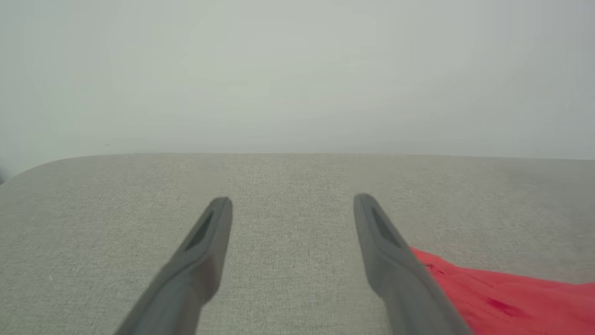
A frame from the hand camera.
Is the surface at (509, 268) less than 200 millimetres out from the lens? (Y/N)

N.

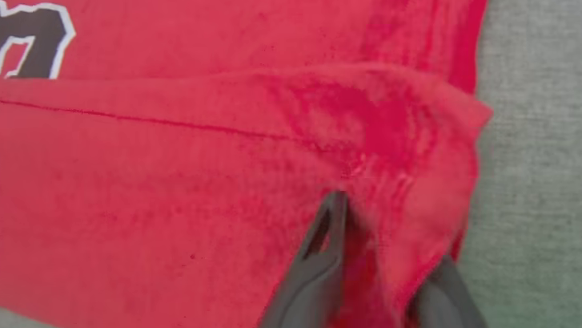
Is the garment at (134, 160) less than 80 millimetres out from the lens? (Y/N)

N.

